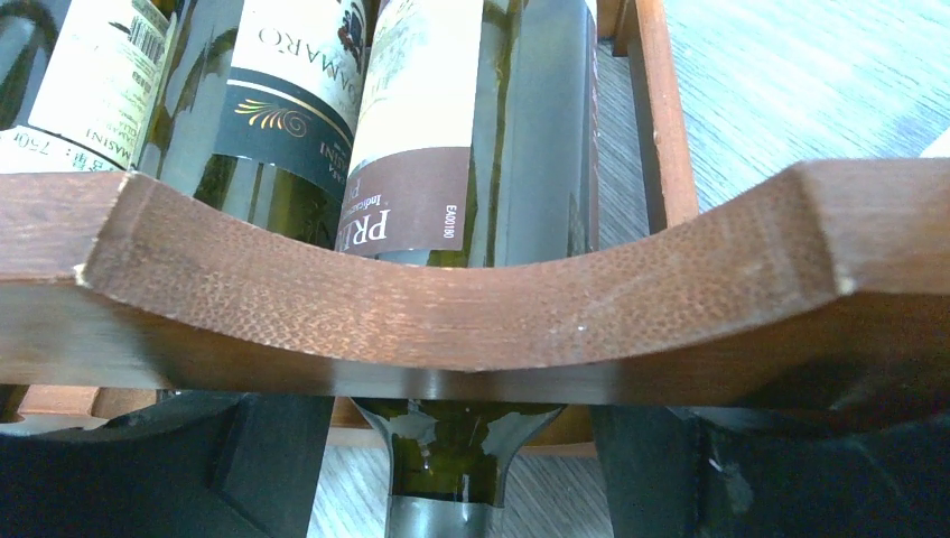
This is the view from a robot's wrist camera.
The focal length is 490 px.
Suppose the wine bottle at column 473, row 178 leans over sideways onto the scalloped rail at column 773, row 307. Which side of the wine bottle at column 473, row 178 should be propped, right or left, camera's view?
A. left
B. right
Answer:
B
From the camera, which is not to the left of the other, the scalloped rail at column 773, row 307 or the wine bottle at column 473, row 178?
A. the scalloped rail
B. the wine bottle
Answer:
A
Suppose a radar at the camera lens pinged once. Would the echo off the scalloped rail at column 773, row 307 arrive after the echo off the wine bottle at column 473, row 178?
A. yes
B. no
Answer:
B
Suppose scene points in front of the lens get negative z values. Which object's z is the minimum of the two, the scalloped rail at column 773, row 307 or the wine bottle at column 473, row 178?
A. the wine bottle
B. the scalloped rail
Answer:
A
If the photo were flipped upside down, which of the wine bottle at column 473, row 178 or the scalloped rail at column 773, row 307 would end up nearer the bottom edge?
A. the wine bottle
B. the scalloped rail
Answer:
A
